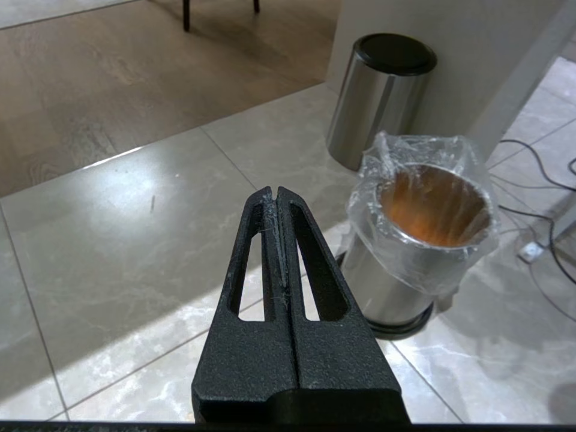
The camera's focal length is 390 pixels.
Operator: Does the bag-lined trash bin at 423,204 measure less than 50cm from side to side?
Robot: yes
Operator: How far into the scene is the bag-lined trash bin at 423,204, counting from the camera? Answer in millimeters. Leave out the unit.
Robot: 762
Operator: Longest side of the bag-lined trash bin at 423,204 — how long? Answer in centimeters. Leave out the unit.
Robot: 40.5
